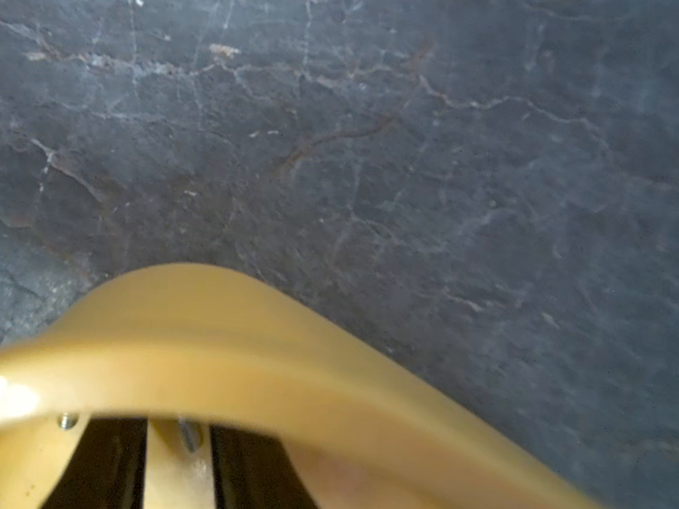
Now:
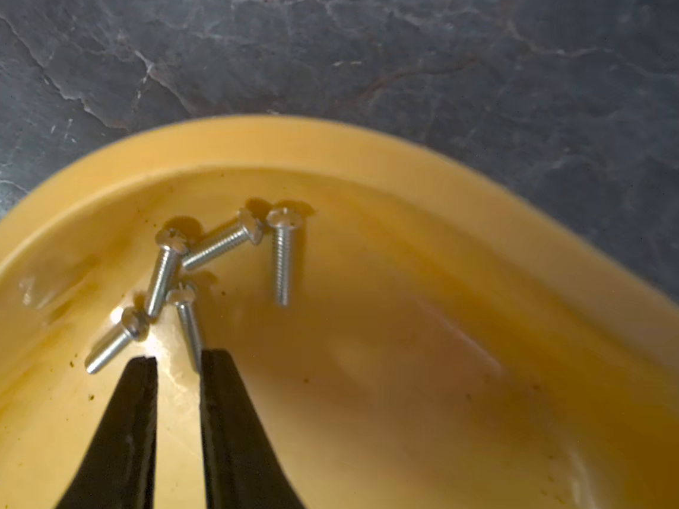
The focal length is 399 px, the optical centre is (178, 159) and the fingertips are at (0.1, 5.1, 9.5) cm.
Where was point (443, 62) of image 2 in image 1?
[361, 124]
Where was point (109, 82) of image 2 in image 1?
[6, 176]
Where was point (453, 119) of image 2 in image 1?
[378, 183]
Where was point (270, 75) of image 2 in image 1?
[183, 152]
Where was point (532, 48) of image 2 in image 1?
[447, 103]
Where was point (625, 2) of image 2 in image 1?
[528, 49]
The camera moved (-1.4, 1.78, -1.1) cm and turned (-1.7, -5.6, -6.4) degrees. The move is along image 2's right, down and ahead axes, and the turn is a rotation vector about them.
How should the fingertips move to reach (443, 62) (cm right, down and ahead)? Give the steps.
Match in image 1: (361, 124)
Lens distortion: small
Without the rotation = (361, 124) rotated by (1.7, 5.6, 6.4) degrees = (415, 134)
Shift in y = 134 - 62 = 72 px
Pixels from centre = 134 - 159 = -25 px
Depth = (focal length * move down - pixels from centre * move ahead) / shift = (399 * 1.78 - (-25) * (-1.1)) / 72 = (710.22 - 27.5) / 72 = 682.72 / 72 = 9.5 cm
Right of the camera ~ 6.3 cm
Down from the camera ~ -2.1 cm
From the fingertips = (right, down, depth) - fingertips = (6.3, -2.1, 9.5) - (0.1, 5.1, 9.5) = (6.2, -7.2, 0.0) cm
If I closed now, would that point be between the fingertips? no
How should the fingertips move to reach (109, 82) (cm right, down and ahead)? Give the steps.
Match in image 1: (6, 176)
Lens distortion: small, but non-square pixels can throw off triangulation
Depth ~ 11.8 cm
Right of the camera ~ -2.0 cm
Down from the camera ~ -2.1 cm
From the fingertips = (right, down, depth) - fingertips = (-2.0, -2.1, 11.8) - (0.1, 5.1, 9.5) = (-2.1, -7.2, 2.3) cm
If I closed now, would that point be between the fingertips? no
